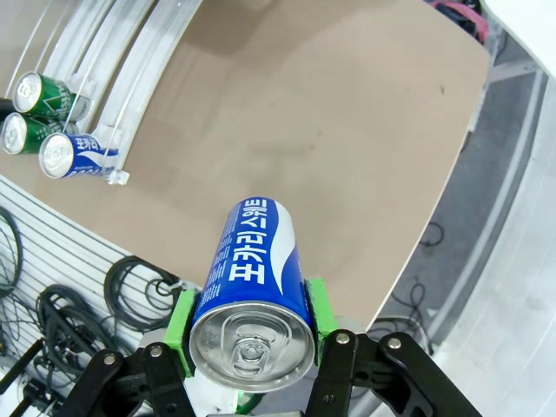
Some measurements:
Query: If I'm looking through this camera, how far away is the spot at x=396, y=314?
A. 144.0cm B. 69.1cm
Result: A
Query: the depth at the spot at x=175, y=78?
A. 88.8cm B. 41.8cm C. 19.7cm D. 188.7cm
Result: B
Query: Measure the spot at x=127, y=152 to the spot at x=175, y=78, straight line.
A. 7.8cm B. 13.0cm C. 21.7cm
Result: B
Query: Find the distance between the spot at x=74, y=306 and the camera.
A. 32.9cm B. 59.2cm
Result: B
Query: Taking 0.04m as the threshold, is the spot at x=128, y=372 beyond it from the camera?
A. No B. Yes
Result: B
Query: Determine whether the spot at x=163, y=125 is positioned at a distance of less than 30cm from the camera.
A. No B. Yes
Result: A
